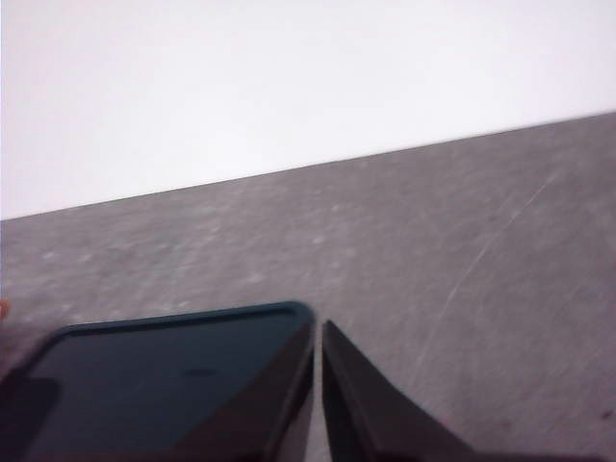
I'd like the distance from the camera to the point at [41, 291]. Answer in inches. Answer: About 21 in
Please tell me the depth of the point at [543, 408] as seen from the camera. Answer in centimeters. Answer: About 25 cm
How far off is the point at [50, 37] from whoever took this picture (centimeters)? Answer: About 68 cm
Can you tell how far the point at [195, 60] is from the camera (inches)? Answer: About 27 in
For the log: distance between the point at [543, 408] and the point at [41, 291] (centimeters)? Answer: About 54 cm
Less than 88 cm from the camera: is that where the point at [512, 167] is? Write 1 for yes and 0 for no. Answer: 1
